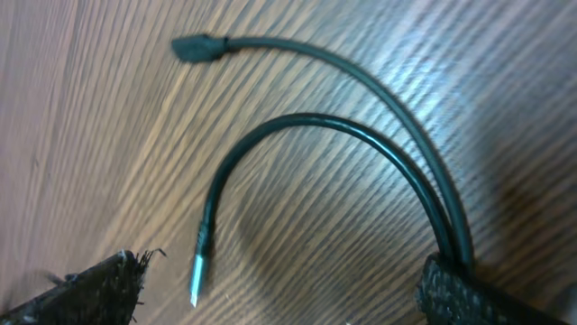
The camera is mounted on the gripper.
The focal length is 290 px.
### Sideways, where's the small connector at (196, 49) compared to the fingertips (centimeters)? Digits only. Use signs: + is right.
-4

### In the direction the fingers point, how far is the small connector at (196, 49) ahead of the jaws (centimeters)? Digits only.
8

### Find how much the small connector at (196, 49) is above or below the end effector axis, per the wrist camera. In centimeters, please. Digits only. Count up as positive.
6

